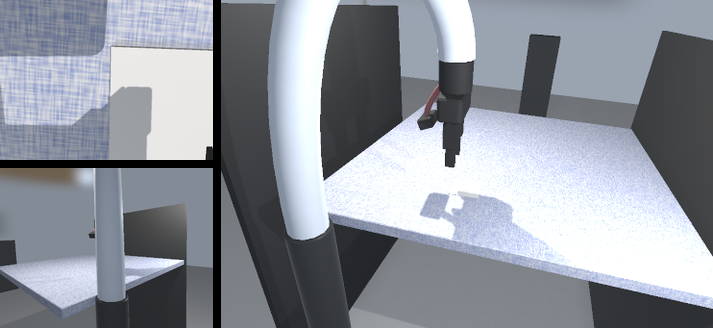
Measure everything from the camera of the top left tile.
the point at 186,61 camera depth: 0.18 meters
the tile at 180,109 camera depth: 0.19 meters
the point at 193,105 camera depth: 0.19 meters
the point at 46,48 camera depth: 0.19 meters
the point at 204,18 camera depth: 0.18 meters
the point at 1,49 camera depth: 0.19 meters
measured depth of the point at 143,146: 0.20 meters
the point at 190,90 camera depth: 0.19 meters
